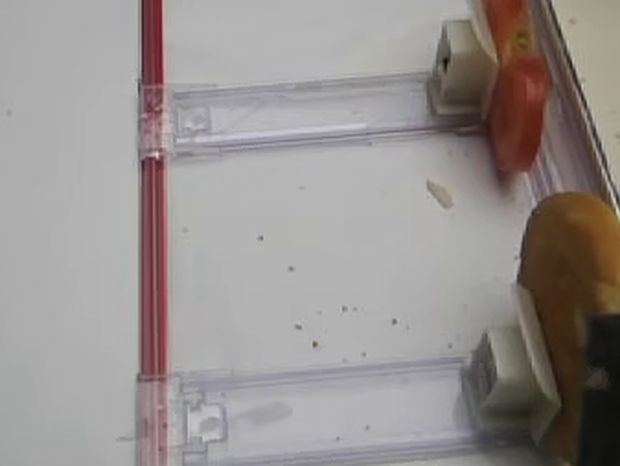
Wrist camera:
How much further away from here is pixel (80, 32) than pixel (256, 262)? Roughly is fine.
6 cm

How far is pixel (251, 26) from me, looking through this camera? Roughly is fine.
43 cm

In this image, which is closer: pixel (475, 417) or pixel (400, 67)?
pixel (475, 417)

What's the z-distance of pixel (510, 245) from the camera? Roughly is fine.
37 cm

Report the depth value at pixel (91, 422). Roughly is fine.
33 cm

